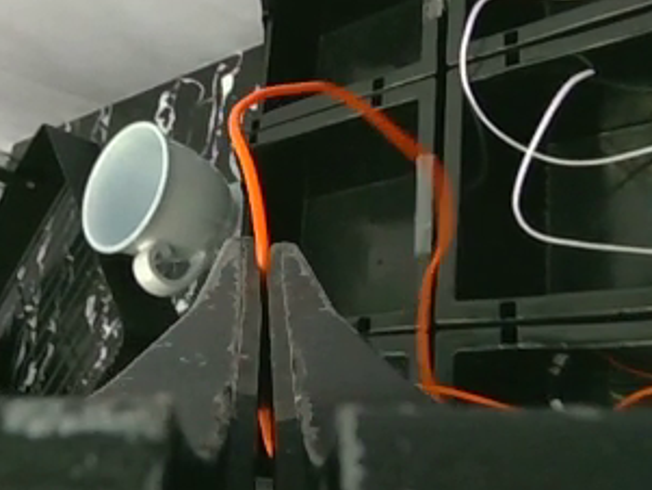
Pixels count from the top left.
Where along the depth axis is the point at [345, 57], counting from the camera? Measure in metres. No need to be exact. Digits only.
0.56
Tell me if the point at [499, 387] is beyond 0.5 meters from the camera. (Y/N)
N
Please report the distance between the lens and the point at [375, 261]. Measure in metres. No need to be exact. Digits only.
0.50
